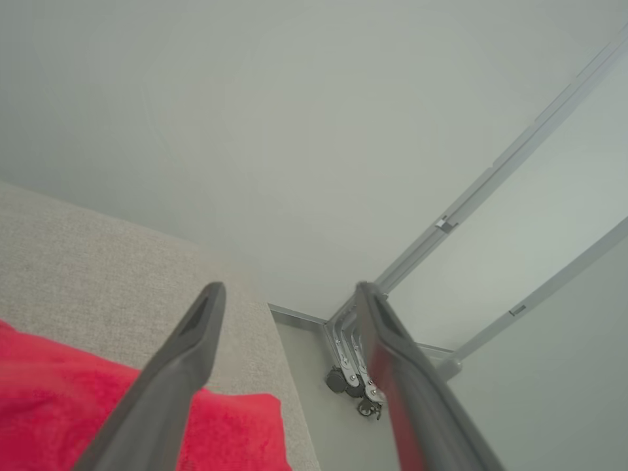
[INFO] estimated depth of point (22,311) (meters): 0.17
[INFO] distance from camera to point (398,93) (meters): 0.59
[INFO] distance point (27,67) to point (398,403) (meters): 0.59
[INFO] point (374,425) range from camera (meters): 0.81
[INFO] 3D dist point (267,347) to point (374,425) (meters): 0.67
